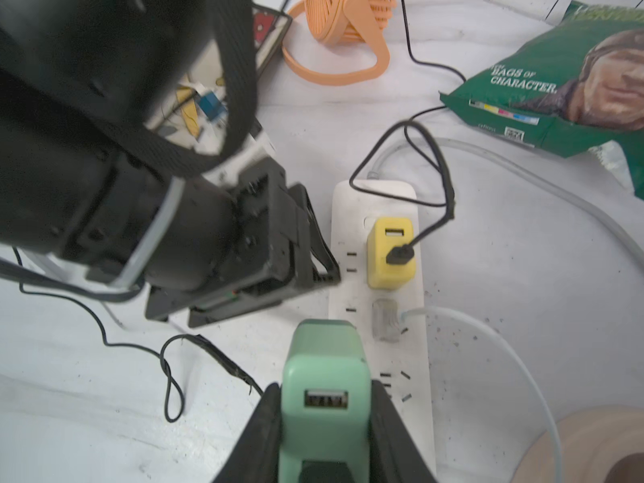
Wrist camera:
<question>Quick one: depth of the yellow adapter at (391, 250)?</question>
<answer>Estimated at 18.0 centimetres.</answer>
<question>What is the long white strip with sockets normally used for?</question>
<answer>Powering several electrical devices</answer>
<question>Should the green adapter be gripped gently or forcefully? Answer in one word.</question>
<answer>Gently</answer>
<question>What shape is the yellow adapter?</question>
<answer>It is a rectangular block.</answer>
